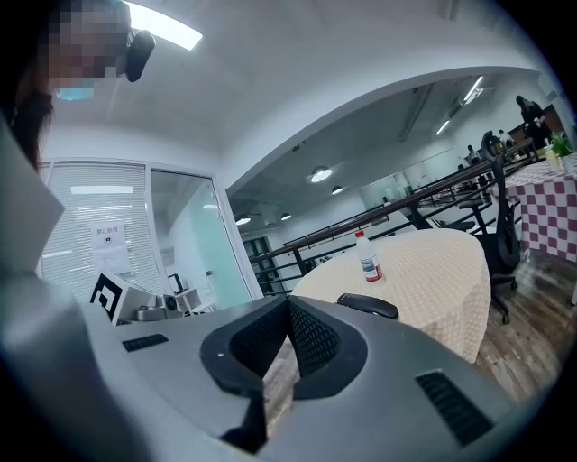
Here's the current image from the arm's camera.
Camera-to-spot @ [369, 306] range? (Unit: m)
Answer:
about 0.31 meters
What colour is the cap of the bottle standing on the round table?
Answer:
The cap is red.
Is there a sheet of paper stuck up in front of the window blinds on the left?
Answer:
Yes, a white sheet of paper is stuck up there.
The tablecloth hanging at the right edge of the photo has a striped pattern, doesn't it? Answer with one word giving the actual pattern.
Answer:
Checkered
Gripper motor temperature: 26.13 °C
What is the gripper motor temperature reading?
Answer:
The gripper motor temperature is 26.13 °C.
